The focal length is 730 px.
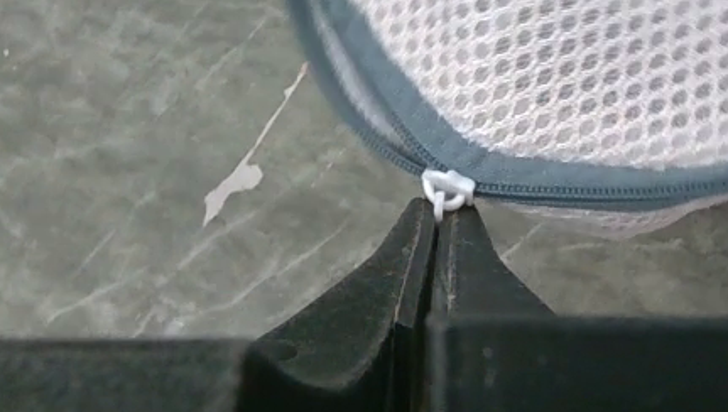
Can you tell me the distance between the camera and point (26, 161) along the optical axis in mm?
369

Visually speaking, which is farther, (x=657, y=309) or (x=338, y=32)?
(x=657, y=309)

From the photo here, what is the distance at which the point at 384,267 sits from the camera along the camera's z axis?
0.106 meters

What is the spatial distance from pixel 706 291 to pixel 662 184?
0.167 m

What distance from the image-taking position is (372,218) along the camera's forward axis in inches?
12.07

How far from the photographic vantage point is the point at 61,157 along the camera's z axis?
363 millimetres

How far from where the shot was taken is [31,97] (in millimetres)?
376

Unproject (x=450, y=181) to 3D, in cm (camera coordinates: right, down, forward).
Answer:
(1.5, -0.4, 12.3)

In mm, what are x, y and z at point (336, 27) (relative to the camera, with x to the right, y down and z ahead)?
(-5, -32, 132)

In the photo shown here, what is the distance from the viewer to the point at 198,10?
1.171ft

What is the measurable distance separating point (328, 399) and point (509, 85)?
0.086 m

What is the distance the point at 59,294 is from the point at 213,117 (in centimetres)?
10.1

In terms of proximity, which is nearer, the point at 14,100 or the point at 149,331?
the point at 149,331

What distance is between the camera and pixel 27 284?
353mm

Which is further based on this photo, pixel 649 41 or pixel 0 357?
pixel 649 41

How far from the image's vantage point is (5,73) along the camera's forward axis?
0.385 meters

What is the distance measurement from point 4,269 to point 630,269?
27.5 cm

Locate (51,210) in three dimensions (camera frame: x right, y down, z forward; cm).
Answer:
(-14.0, 0.1, 35.8)

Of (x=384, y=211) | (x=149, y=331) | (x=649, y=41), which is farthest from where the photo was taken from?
(x=149, y=331)

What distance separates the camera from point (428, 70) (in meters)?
0.126

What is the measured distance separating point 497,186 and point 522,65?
2.1 cm

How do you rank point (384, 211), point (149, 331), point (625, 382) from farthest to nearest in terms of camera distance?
point (149, 331), point (384, 211), point (625, 382)
